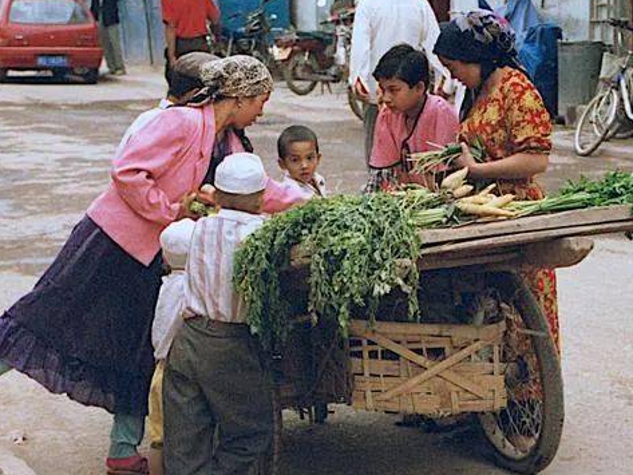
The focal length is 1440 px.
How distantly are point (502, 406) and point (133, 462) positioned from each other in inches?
55.6

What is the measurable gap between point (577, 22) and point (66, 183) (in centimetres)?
678

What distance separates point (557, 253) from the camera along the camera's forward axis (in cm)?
458

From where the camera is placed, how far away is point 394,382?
467 centimetres

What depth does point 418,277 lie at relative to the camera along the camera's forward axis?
14.1ft

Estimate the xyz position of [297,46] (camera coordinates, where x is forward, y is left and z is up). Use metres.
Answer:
(21.40, 0.28, 2.84)

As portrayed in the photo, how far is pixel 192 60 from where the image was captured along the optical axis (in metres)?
5.15

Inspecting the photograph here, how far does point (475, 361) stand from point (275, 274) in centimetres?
80

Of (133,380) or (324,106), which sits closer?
(133,380)

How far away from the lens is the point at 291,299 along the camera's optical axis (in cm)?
473

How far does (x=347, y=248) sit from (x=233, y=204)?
56 centimetres

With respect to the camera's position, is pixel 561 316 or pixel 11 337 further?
pixel 561 316

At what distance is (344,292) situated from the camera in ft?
13.9

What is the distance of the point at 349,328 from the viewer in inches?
183

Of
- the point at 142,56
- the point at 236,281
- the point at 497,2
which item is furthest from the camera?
the point at 142,56

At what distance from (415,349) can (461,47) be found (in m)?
1.15

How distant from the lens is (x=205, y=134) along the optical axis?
4911 mm

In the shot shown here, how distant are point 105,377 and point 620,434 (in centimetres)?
201

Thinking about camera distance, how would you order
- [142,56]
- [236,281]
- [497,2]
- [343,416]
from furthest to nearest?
[142,56]
[497,2]
[343,416]
[236,281]

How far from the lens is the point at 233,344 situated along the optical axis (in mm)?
4576

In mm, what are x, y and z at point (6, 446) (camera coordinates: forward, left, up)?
(5496, 1190, -800)

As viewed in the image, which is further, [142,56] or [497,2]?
[142,56]

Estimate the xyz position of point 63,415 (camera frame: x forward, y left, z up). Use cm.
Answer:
(603, 106, -75)
